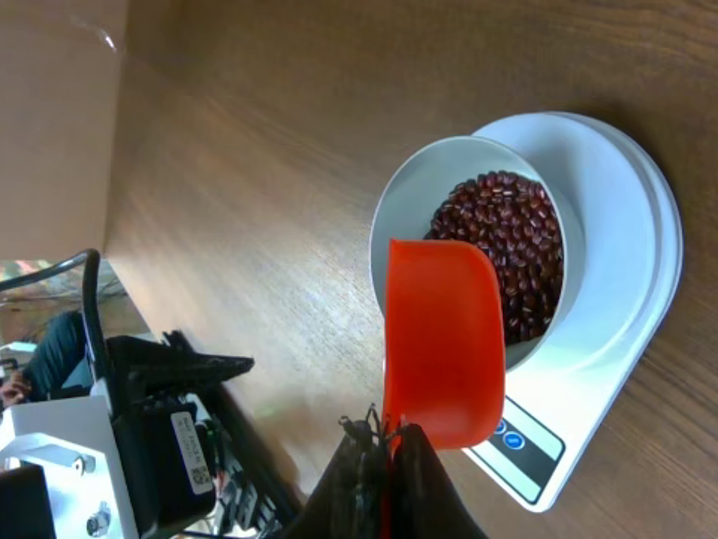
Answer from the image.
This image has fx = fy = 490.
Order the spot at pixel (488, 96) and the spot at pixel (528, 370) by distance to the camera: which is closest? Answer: the spot at pixel (528, 370)
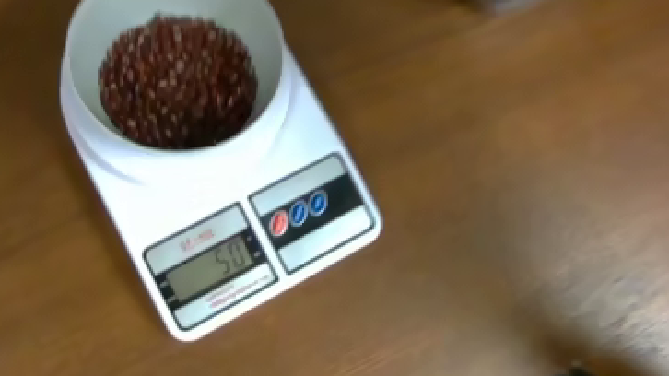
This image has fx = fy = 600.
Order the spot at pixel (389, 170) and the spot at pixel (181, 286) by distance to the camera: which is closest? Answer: the spot at pixel (181, 286)
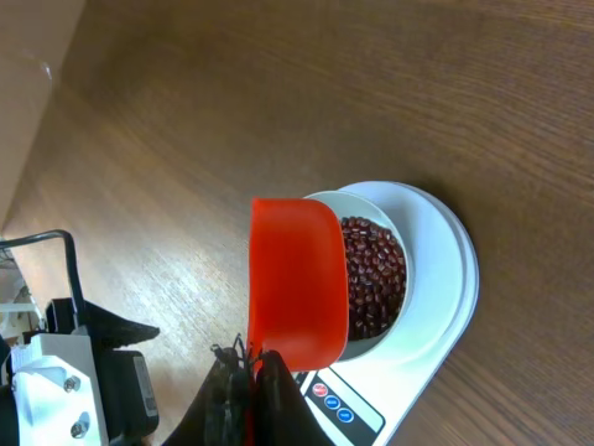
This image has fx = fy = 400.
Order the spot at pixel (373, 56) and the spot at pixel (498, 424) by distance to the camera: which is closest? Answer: the spot at pixel (498, 424)
